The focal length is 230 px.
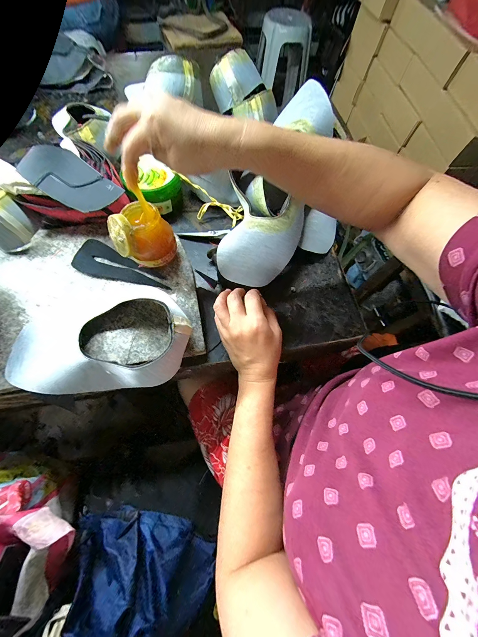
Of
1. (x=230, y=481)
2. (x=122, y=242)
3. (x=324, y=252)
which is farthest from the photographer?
(x=324, y=252)

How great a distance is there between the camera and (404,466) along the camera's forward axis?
179 millimetres

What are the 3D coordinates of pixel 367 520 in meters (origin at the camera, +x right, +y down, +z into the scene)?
(0.095, 0.149, 0.172)

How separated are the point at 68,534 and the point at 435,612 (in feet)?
1.374

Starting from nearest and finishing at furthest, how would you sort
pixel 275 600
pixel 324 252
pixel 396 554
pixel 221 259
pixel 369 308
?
pixel 396 554
pixel 275 600
pixel 221 259
pixel 324 252
pixel 369 308

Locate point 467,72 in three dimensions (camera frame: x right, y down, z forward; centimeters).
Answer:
(53.7, -57.9, 54.9)

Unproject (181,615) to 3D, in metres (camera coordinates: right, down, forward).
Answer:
(-0.082, 0.423, 0.333)

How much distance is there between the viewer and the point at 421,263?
0.824 ft

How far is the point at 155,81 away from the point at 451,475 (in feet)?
2.351

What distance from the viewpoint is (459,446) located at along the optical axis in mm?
164

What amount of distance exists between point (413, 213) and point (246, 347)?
0.769 ft

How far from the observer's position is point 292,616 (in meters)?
0.175

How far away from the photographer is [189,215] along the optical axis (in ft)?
1.533

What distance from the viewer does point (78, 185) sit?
0.365 m

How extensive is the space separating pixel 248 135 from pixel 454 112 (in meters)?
0.787

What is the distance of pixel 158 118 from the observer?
0.213m

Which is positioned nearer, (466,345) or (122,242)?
(466,345)

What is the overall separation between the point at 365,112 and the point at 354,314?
104.8 centimetres

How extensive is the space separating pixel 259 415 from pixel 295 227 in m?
0.282

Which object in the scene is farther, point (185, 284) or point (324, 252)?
point (324, 252)

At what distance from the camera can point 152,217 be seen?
31.3 centimetres

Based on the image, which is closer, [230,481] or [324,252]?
[230,481]

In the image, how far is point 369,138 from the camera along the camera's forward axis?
2.967 feet
